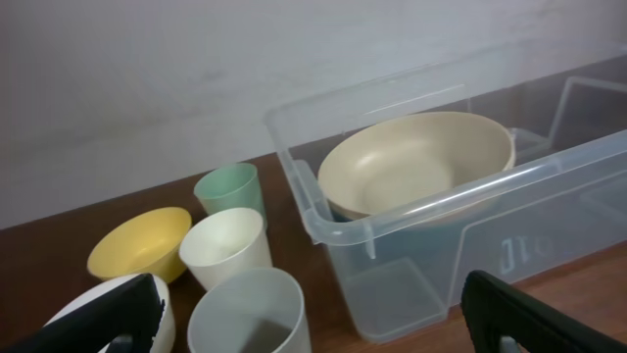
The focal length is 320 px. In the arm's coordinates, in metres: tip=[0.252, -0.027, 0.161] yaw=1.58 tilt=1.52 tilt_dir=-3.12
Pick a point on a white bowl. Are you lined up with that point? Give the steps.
White bowl: at (423, 152)
Going straight down, the gripper lands: below the picture
Offset right in the picture ~ 0.121 m
Offset up in the picture ~ 0.315 m
Picture right, in the arm's axes = (cos(yaw), sin(yaw)) = (cos(1.58), sin(1.58)) = (-0.009, 1.000)
Picture up, in the arm's axes = (-sin(yaw), cos(yaw)) = (-1.000, -0.009)
Move = offset right * picture right + offset up * picture up = 0.121 * (-0.009, 1.000) + 0.315 * (-1.000, -0.009) = (-0.316, 0.118) m
Goal = tip + move = (0.252, -0.027) + (-0.316, 0.118) = (-0.064, 0.091) m
Distance to move = sqrt((-0.316)**2 + 0.118**2) = 0.337 m
Lined up (within 0.02 m)? 0.337 >= 0.02, so no
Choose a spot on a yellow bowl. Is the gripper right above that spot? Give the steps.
Yellow bowl: at (138, 249)
Going straight down, the gripper lands: below the picture
Offset right in the picture ~ -0.268 m
Offset up in the picture ~ 0.249 m
Picture right, in the arm's axes = (cos(yaw), sin(yaw)) = (cos(1.58), sin(1.58)) = (-0.009, 1.000)
Picture up, in the arm's axes = (-sin(yaw), cos(yaw)) = (-1.000, -0.009)
Move = offset right * picture right + offset up * picture up = -0.268 * (-0.009, 1.000) + 0.249 * (-1.000, -0.009) = (-0.247, -0.270) m
Goal = tip + move = (0.252, -0.027) + (-0.247, -0.270) = (0.005, -0.297) m
Distance to move = sqrt((-0.247)**2 + (-0.270)**2) = 0.366 m
Lined up (within 0.02 m)? 0.366 >= 0.02, so no
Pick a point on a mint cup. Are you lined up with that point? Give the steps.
Mint cup: at (225, 184)
Going straight down, the gripper lands: below the picture
Offset right in the picture ~ -0.133 m
Offset up in the picture ~ 0.276 m
Picture right, in the arm's axes = (cos(yaw), sin(yaw)) = (cos(1.58), sin(1.58)) = (-0.009, 1.000)
Picture up, in the arm's axes = (-sin(yaw), cos(yaw)) = (-1.000, -0.009)
Move = offset right * picture right + offset up * picture up = -0.133 * (-0.009, 1.000) + 0.276 * (-1.000, -0.009) = (-0.275, -0.135) m
Goal = tip + move = (0.252, -0.027) + (-0.275, -0.135) = (-0.023, -0.162) m
Distance to move = sqrt((-0.275)**2 + (-0.135)**2) = 0.306 m
Lined up (within 0.02 m)? 0.306 >= 0.02, so no
